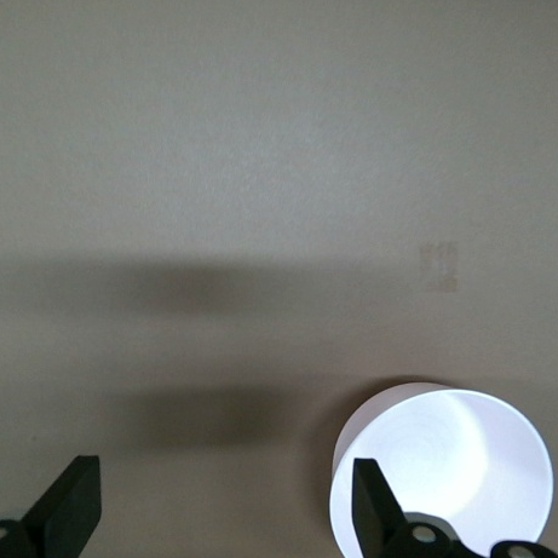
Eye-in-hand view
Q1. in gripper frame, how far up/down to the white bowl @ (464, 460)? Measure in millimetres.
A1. The up/down offset of the white bowl @ (464, 460) from the tool axis, in the gripper's frame, is 50 mm down.

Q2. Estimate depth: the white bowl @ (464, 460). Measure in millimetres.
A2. The white bowl appears at a camera distance of 285 mm.

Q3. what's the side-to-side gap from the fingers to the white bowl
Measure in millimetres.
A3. Seen from the wrist camera, the white bowl is offset from the fingertips by 137 mm to the right.

